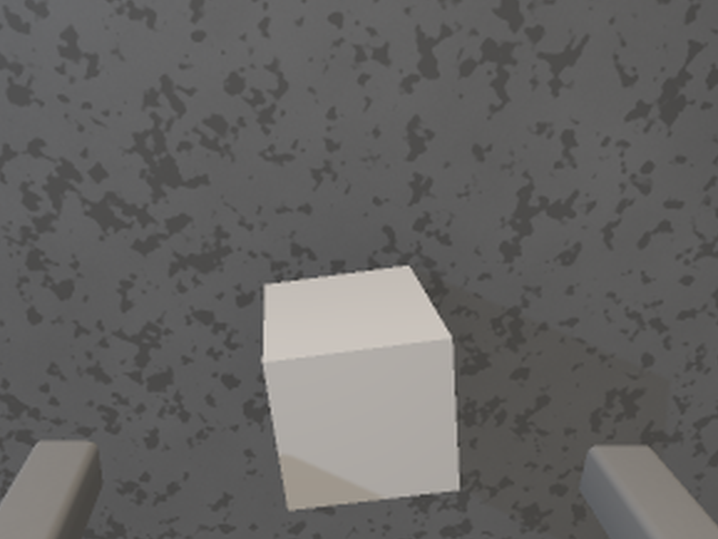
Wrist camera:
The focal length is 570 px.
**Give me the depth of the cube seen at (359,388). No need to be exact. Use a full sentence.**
Looking through the camera, the cube seen at (359,388) is about 0.12 meters away.

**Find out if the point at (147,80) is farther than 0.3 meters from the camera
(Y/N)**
N.

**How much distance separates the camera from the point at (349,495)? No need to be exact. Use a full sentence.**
From the look of it, the point at (349,495) is 0.13 meters from the camera.

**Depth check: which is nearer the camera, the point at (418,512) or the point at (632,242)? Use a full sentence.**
Between the point at (418,512) and the point at (632,242), the one that comes first in depth is the point at (632,242).

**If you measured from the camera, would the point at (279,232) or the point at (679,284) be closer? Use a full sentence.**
Between the point at (279,232) and the point at (679,284), the one that comes first in depth is the point at (279,232).

